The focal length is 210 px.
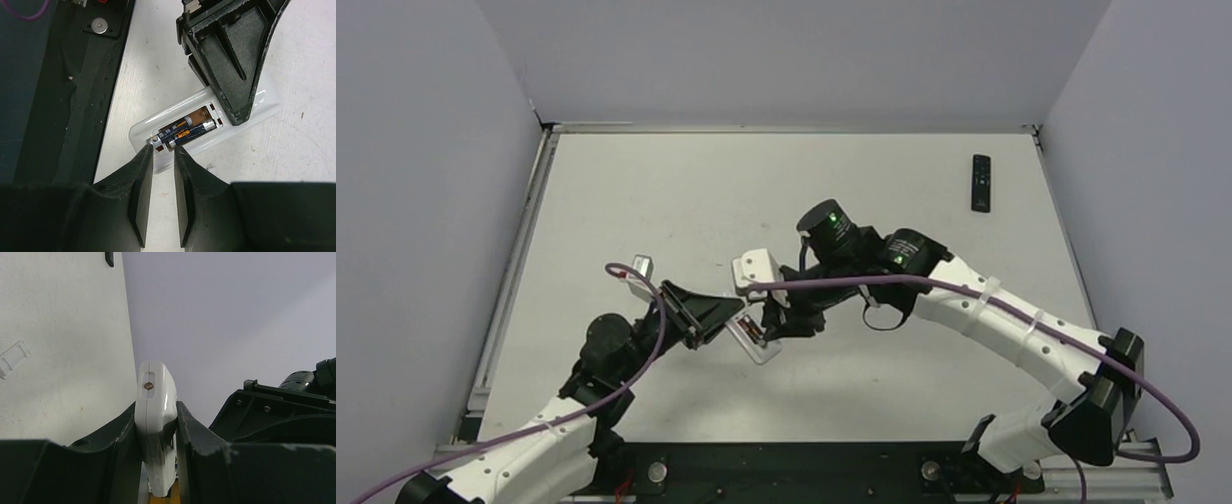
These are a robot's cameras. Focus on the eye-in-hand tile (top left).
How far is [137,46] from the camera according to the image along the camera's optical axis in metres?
0.376

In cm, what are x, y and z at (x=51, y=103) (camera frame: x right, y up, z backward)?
(-20.5, 3.8, -36.4)

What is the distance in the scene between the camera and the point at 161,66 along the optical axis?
375mm

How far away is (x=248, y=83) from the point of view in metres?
0.160

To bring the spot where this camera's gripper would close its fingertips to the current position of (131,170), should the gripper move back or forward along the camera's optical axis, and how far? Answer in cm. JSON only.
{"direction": "back", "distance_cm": 5.3}

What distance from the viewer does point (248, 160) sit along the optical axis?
370mm

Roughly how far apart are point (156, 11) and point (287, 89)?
0.928 feet

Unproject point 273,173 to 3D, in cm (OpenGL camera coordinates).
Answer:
(19.2, -8.7, -37.0)

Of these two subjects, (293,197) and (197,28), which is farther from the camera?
(197,28)

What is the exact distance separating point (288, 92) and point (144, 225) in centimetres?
38.1

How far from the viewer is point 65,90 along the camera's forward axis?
1.201 ft

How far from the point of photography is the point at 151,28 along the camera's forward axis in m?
0.378

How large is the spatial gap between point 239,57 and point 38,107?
0.350 m

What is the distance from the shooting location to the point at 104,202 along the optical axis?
4.3cm

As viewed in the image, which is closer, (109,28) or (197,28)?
(197,28)

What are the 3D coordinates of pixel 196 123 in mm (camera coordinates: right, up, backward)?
(24, 2, -174)

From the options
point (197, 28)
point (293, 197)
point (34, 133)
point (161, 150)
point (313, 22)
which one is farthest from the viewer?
point (313, 22)

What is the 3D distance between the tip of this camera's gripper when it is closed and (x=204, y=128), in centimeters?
4.5

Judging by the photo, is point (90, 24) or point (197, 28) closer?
point (197, 28)

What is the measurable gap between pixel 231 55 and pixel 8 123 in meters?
0.389

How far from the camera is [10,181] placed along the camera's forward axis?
355 millimetres

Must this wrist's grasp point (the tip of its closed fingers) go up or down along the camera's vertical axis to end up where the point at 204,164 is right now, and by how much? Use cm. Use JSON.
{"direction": "down", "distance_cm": 5.1}

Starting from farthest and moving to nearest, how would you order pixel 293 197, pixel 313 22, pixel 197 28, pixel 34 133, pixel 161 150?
1. pixel 313 22
2. pixel 34 133
3. pixel 161 150
4. pixel 197 28
5. pixel 293 197

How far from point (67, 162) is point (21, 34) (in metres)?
0.247

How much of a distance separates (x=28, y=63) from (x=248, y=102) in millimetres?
385

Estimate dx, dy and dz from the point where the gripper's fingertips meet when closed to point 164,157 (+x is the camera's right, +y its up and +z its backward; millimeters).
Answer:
(1, -8, -24)

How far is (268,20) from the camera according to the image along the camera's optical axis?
15.4 cm
